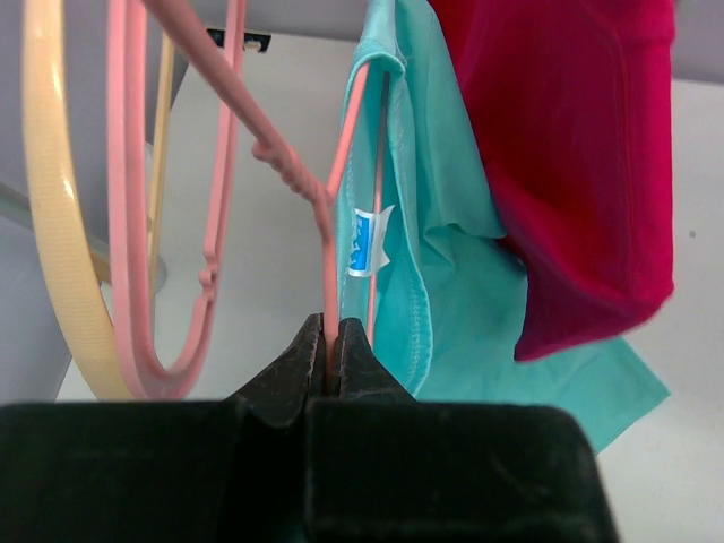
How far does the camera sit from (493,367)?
47.5cm

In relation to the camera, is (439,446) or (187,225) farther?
(187,225)

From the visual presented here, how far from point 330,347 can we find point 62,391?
1.866 ft

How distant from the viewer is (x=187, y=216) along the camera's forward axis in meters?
0.59

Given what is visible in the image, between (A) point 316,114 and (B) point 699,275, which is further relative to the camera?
(A) point 316,114

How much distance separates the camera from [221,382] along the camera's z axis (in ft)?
1.72

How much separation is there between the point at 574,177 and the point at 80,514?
0.888ft

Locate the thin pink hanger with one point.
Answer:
(329,272)

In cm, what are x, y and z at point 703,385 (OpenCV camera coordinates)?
(37.5, 11.7, 47.1)

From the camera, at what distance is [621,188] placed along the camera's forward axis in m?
0.21

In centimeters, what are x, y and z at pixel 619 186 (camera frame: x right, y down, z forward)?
(12.7, -4.3, 20.9)

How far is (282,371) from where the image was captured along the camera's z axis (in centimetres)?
9.6

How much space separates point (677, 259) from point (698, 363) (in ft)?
0.39

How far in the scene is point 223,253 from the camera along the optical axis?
0.57 metres

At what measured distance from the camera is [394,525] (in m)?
0.03

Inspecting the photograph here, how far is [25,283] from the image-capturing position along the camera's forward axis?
1.655 feet

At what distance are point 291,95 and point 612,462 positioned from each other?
605 millimetres

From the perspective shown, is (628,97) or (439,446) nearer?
(439,446)
